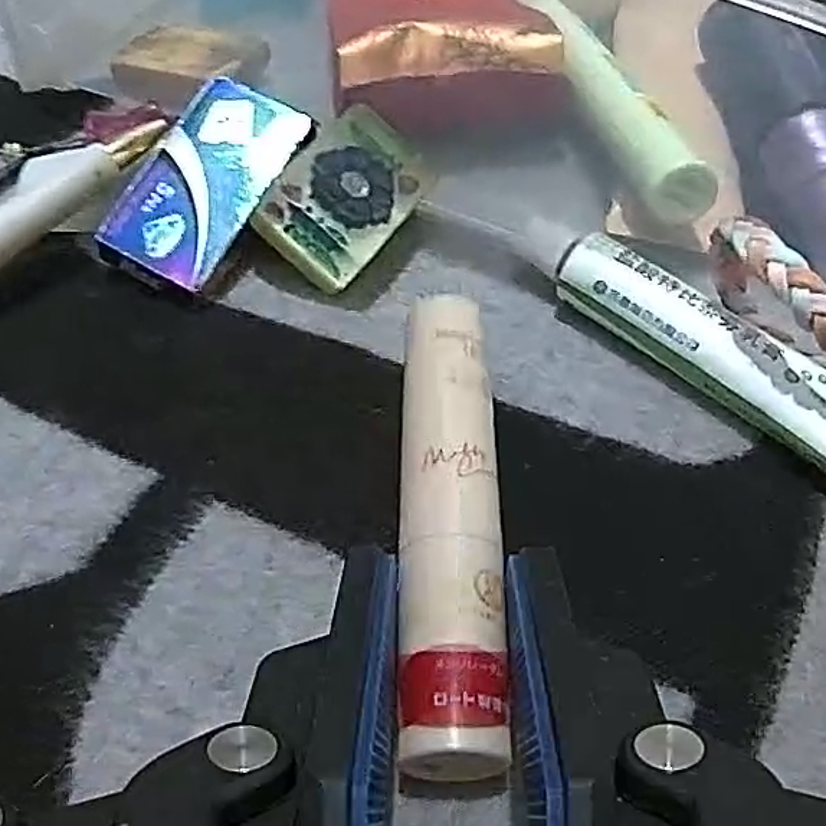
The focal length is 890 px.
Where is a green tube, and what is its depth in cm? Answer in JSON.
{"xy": [623, 111], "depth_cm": 15.3}
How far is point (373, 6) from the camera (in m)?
0.164
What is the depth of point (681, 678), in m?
0.125
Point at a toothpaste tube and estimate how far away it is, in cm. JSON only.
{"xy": [724, 363], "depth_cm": 15.4}
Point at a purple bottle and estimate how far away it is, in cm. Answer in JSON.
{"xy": [818, 140], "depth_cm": 13.7}
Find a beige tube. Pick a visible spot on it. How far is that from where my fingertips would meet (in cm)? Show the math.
Where the fingertips would meet: at (444, 605), depth ~ 12.9 cm
Beige tube: at (451, 500), depth ~ 12.8 cm
Forward = object depth - fingertip depth = 12.8 - 12.9 = -0.1 cm
Right of the fingertips ~ 0.1 cm
Down from the fingertips ~ -1.6 cm
Distance = sqrt(forward**2 + right**2 + down**2) = sqrt((-0.1)**2 + 0.1**2 + (-1.6)**2) = 1.6 cm
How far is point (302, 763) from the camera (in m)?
0.079
